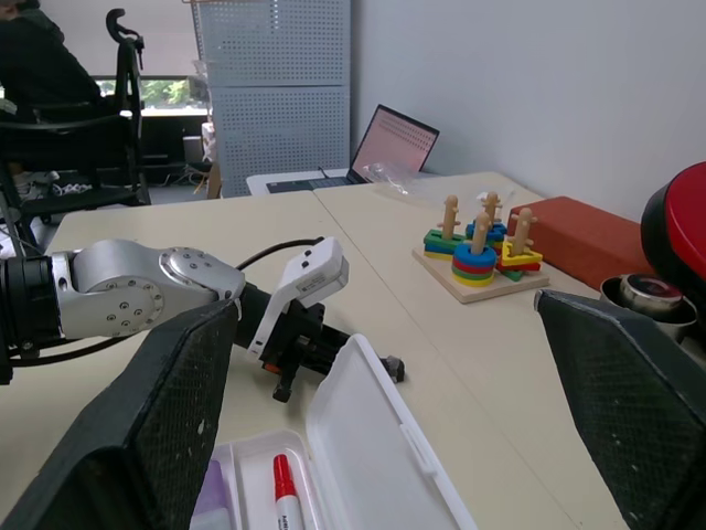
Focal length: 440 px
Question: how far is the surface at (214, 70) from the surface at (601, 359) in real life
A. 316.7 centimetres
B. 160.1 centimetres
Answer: B.

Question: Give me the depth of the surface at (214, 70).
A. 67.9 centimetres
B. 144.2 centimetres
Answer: B.

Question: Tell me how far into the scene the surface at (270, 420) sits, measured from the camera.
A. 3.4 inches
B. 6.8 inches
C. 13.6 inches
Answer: C.

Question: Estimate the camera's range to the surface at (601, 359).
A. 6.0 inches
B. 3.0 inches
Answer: B.

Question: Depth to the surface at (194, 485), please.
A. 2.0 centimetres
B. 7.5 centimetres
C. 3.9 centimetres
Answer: B.

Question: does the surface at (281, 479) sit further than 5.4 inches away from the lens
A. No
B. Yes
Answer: B.

